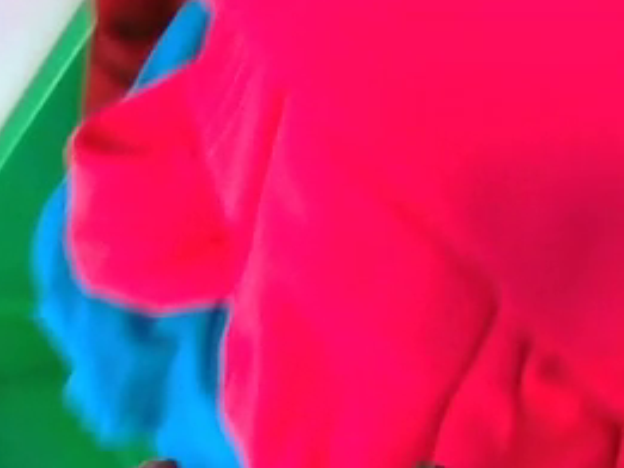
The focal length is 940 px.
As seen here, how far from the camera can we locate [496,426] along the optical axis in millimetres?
178

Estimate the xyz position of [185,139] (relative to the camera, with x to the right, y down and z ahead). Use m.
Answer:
(-0.031, -0.022, 0.231)

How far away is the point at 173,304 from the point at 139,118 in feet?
0.155

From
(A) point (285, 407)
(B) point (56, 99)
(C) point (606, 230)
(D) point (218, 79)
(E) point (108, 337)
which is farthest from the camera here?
(B) point (56, 99)

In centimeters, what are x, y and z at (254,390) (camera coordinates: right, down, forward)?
(-1.3, 3.4, 20.3)

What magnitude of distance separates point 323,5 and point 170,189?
6.9cm

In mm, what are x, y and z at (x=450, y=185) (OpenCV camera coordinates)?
(25, -8, 173)

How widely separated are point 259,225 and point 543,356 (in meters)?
0.064

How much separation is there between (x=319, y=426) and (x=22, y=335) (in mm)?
210

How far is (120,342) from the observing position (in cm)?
25.3

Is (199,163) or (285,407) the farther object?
(199,163)

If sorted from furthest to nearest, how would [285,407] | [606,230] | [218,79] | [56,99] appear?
[56,99]
[218,79]
[285,407]
[606,230]

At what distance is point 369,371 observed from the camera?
18.4cm

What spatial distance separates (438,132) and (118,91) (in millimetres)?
143

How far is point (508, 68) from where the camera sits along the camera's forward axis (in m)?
0.173

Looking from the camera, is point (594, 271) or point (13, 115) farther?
point (13, 115)

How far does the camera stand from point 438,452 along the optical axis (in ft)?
0.589

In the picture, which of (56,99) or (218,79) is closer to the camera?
(218,79)

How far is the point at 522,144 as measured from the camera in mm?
172

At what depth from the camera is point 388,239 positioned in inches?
7.05

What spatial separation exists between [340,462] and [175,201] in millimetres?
79

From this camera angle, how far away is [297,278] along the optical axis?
190 millimetres

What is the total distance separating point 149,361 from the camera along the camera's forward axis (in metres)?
0.255
